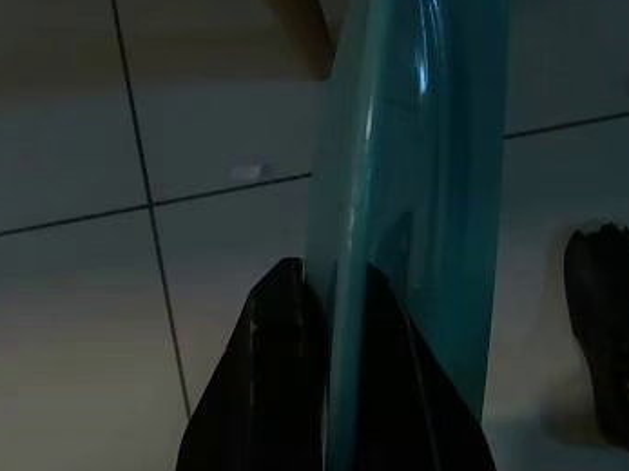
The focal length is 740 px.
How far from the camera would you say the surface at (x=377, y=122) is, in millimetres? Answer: 82
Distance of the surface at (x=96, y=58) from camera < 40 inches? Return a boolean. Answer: true
